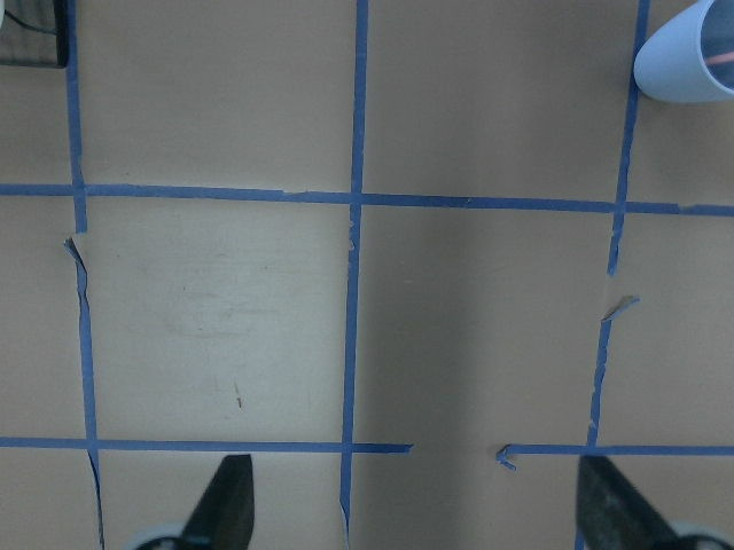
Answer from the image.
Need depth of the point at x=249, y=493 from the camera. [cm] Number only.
14.1
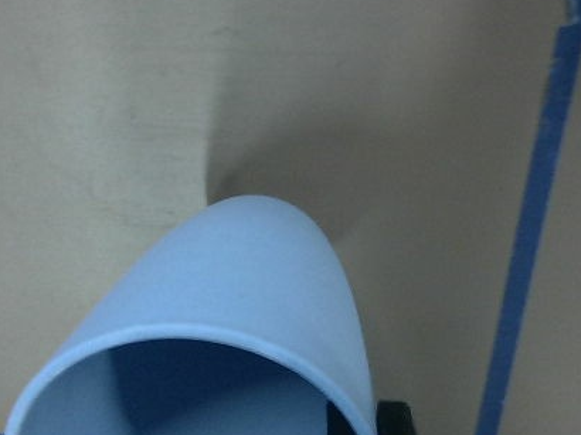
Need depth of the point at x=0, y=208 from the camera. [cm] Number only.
26.6
